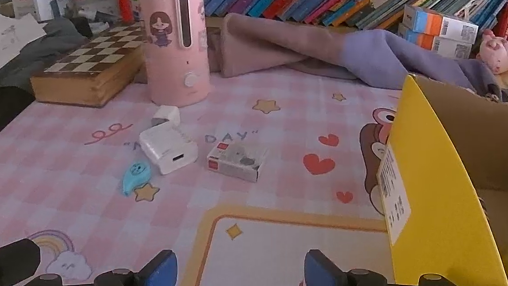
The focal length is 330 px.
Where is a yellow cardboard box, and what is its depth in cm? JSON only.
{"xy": [450, 193], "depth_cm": 17.0}
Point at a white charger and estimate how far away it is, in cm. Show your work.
Location: (168, 149)
Endpoints: (143, 151), (182, 131)
Apparent span = √((182 − 143)² + (151 − 131)²) = 44 px
Real span ≈ 4.6 cm
Depth = focal length × real span ÷ apparent span = 330 × 4.6 ÷ 44 = 34.5 cm
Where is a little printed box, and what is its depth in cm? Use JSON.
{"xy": [237, 160], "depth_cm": 32.5}
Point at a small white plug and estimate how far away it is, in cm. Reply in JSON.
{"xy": [166, 116], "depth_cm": 36.8}
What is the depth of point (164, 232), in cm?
28.0
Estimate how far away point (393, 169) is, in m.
0.276
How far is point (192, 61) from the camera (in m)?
0.397
